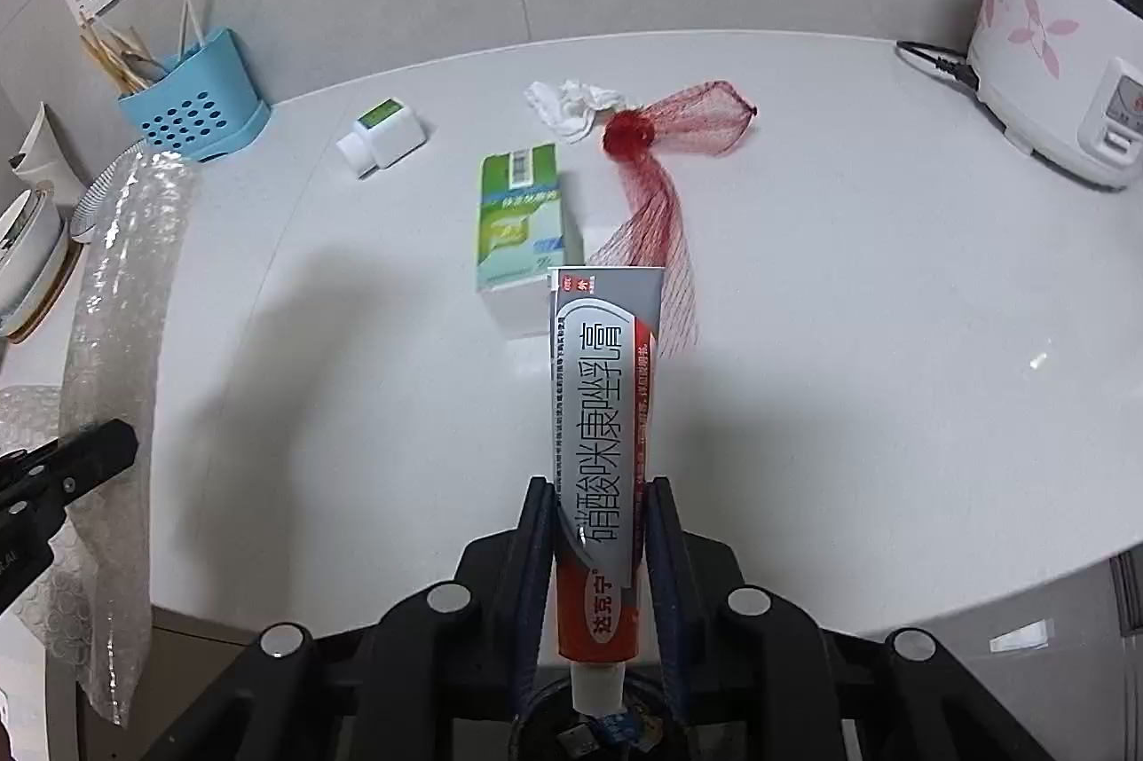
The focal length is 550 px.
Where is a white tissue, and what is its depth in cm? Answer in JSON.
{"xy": [568, 110], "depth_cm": 41.4}
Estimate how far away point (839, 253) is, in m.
0.33
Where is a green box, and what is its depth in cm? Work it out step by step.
Position in the image: (518, 226)
Edges: (479, 220), (562, 210)
Apparent span = √((562 - 479)² + (220 - 210)²) = 84 px
Real span ≈ 4.8 cm
Distance = focal length × real span / apparent span = 550 × 4.8 / 84 = 31.4 cm
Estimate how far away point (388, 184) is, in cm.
40.4
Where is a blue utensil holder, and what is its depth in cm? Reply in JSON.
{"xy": [202, 110], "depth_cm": 43.1}
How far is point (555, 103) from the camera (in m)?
0.41
